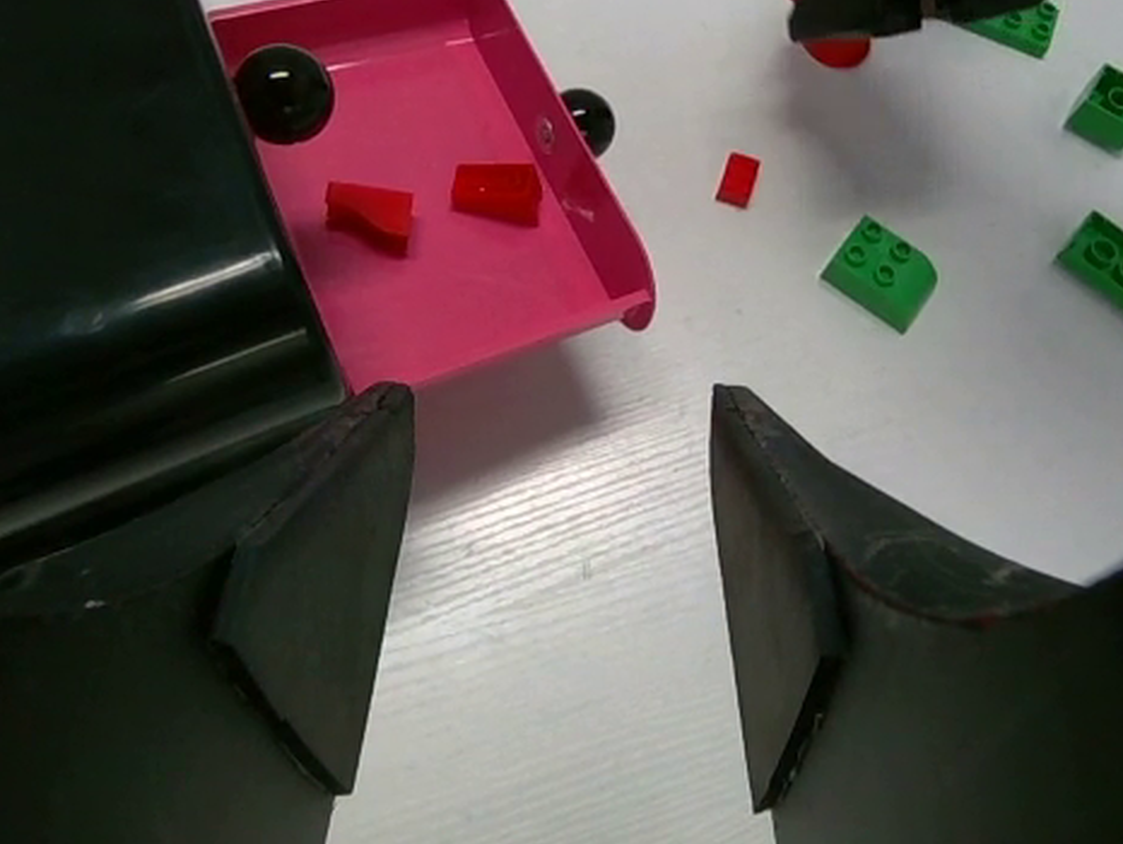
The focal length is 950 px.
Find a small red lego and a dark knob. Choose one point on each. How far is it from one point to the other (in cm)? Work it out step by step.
Small red lego: pixel (365, 211), depth ≈ 35.5 cm
Dark knob: pixel (285, 95), depth ≈ 28.4 cm
Offset in the image plane ≈ 2.9 cm
Depth offset = 35.5 - 28.4 = 7.1 cm
Total distance = √(offset in the image plane² + depth offset²) = √(2.9² + 7.1²) = 7.7 cm
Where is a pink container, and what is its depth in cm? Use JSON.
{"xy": [442, 83], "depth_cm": 40.4}
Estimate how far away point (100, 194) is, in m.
0.234
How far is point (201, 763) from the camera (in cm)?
7.2
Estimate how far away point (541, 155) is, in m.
0.385
